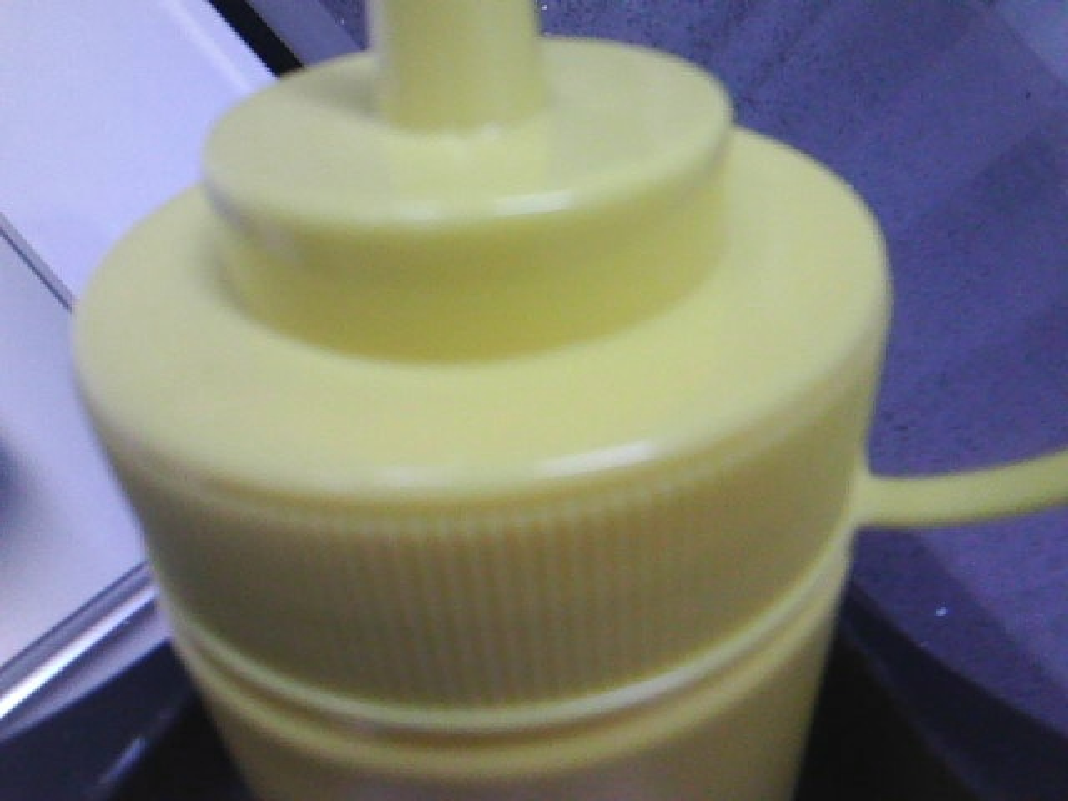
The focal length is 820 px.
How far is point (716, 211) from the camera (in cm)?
6.9
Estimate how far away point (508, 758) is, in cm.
6.5
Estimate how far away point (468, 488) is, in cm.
5.2
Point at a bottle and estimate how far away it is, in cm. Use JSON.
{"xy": [479, 387], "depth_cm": 5.8}
